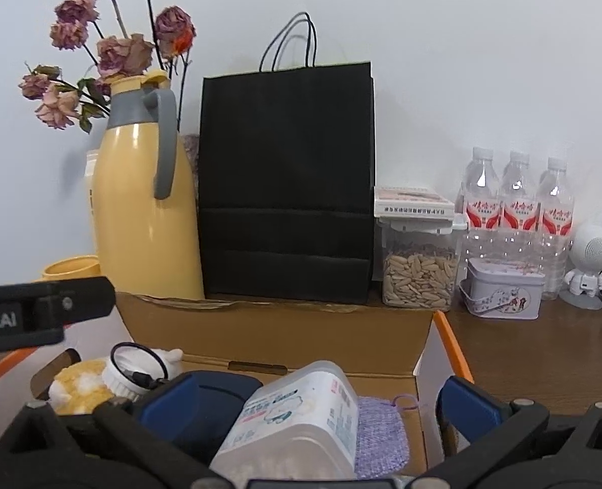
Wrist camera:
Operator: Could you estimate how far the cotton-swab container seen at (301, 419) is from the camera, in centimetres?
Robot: ~14.2 centimetres.
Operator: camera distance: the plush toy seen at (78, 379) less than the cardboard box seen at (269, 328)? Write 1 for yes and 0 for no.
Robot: 1
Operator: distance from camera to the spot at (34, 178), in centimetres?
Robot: ~76.8 centimetres.
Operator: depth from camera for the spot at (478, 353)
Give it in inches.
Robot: ~14.3 inches.
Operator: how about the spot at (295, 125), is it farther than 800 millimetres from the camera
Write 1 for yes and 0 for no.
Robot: 0
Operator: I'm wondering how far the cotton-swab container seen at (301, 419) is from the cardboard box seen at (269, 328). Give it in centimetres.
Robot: ~19.3 centimetres.
